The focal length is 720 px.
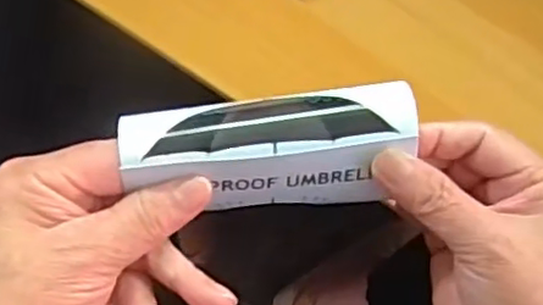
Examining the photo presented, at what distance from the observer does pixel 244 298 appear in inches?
35.61

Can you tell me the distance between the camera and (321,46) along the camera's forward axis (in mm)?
373

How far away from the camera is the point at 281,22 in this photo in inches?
14.60

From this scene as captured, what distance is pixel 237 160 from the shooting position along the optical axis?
0.286 m

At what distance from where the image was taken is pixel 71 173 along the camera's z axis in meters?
0.274

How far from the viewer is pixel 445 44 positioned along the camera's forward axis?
388 mm

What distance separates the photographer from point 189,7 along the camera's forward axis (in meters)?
0.364

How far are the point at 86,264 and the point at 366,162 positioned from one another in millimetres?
116

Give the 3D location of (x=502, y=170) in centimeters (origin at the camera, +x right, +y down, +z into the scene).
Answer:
(9.5, 0.7, 29.8)

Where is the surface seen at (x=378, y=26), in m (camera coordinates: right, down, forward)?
(0.057, -0.067, 0.382)

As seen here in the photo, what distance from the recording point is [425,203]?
0.287 m

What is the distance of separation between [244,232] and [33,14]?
47.4cm

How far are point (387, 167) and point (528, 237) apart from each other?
0.062 metres

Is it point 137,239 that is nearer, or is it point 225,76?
point 137,239

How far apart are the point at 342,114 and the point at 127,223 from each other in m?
0.094

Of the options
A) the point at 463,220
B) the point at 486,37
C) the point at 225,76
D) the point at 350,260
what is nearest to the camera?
the point at 463,220

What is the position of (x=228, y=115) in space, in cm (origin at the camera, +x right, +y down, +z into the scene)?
(-1.7, -1.5, 28.9)

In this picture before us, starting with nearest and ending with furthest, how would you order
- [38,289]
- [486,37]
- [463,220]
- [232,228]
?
[38,289] → [463,220] → [486,37] → [232,228]

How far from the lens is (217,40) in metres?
0.362

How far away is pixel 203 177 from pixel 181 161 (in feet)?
0.035

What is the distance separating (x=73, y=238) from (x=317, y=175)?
9.8 centimetres

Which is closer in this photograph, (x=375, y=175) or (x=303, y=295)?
(x=375, y=175)

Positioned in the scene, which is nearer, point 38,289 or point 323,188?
point 38,289
